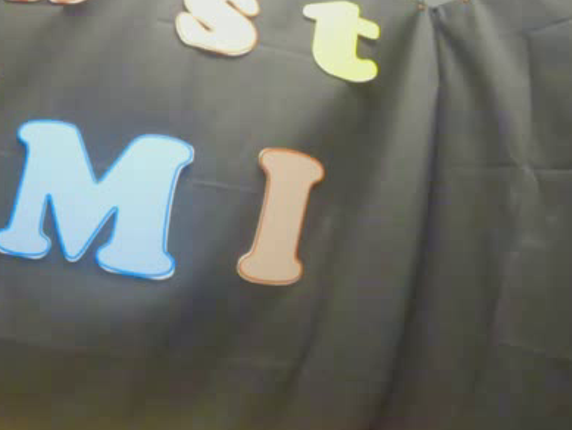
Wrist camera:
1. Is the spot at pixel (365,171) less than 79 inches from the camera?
Yes.
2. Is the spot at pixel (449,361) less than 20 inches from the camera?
No.
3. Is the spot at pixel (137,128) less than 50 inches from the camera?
Yes.
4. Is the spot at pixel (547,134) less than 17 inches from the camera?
No.
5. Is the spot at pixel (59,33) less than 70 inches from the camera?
Yes.
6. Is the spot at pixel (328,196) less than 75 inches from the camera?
Yes.
